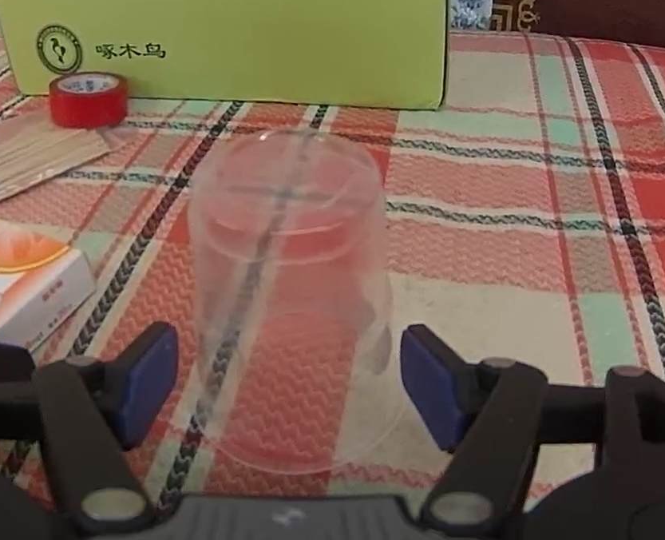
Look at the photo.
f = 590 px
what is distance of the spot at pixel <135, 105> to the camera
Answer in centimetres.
It's 32.9cm away.
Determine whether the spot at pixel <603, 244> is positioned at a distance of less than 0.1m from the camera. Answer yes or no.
no
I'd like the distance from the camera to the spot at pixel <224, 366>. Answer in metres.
Looks like 0.125m.
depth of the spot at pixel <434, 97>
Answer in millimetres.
Close to 303mm.
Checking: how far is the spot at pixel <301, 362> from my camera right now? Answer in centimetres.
The camera is 12.4cm from the spot at pixel <301, 362>.
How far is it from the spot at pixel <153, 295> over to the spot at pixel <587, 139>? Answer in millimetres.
approx 228mm
